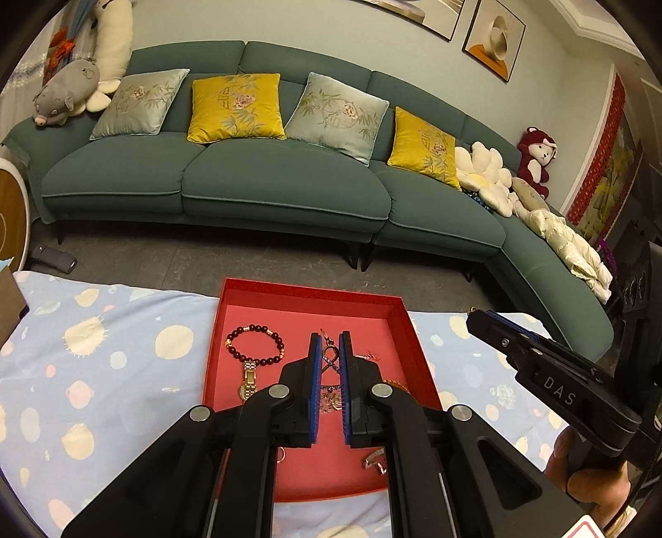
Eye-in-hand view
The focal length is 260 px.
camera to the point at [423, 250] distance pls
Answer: About 102.3 centimeters
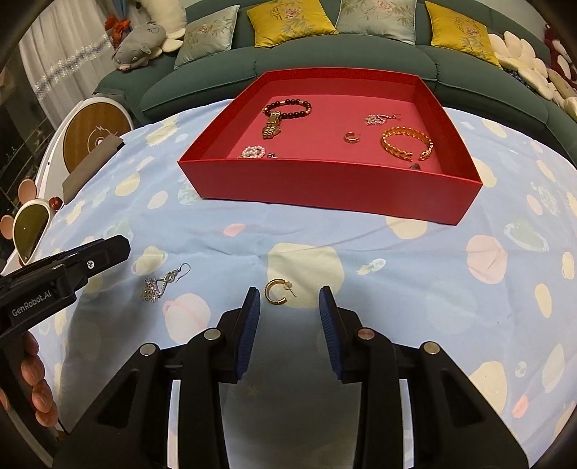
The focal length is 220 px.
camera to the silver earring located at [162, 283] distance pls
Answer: About 16.3 centimeters
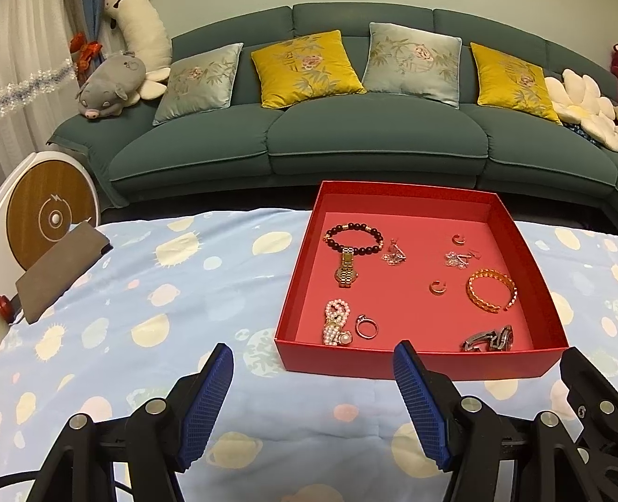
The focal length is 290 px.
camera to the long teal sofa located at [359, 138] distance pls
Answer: About 80.8 centimeters
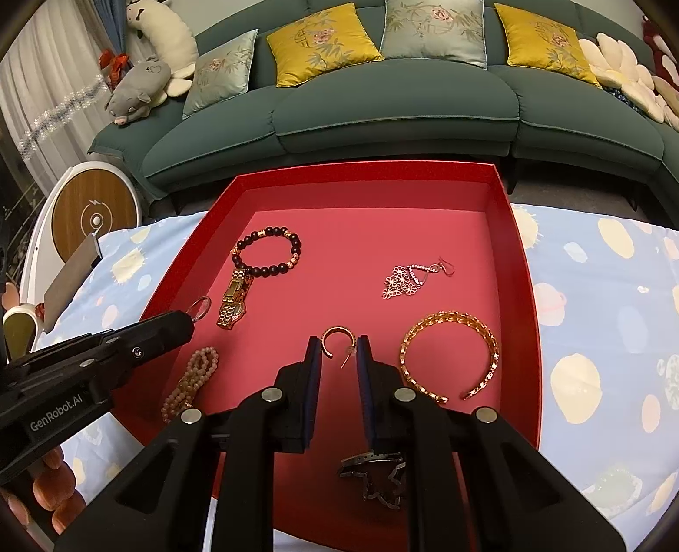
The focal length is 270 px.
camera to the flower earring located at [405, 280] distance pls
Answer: About 18.4 centimeters
